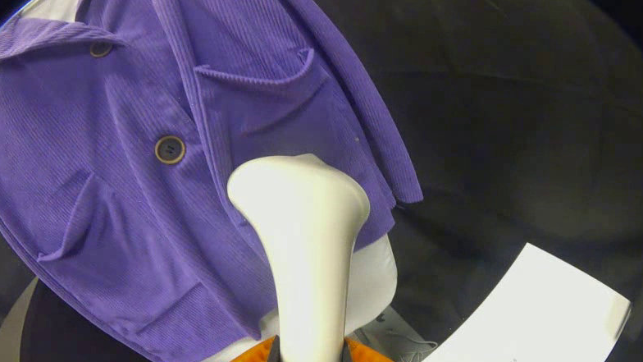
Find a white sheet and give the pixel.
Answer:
[525,339]

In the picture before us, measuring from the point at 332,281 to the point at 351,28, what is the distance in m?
0.754

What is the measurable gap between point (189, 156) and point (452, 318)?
119.8cm

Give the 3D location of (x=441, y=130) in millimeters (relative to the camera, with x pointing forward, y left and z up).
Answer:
(624, -300, 158)

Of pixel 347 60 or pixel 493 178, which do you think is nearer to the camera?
pixel 347 60

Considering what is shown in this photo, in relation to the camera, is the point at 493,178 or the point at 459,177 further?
the point at 459,177

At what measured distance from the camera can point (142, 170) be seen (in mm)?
156

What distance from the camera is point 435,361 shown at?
0.359m

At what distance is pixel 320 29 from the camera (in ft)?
0.589

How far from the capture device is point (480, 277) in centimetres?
74.6

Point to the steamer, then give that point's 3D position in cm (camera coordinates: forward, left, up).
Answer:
[300, 207], at (12.9, 1.0, -1.4)

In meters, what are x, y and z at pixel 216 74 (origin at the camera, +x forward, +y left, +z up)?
(0.154, 0.066, 0.083)

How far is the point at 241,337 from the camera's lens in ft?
0.707

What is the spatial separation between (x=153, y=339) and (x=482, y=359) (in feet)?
1.794

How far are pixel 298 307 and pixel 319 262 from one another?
0.089ft

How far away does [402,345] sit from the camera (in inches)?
35.30

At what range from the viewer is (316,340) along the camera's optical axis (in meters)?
0.104

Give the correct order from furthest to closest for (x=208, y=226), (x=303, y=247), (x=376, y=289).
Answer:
(x=376, y=289) → (x=208, y=226) → (x=303, y=247)

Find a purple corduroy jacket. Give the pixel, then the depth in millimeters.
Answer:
(120,192), 164 millimeters

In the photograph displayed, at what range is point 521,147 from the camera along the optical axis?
0.471 metres

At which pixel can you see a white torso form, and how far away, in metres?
(371, 281), 0.252 metres
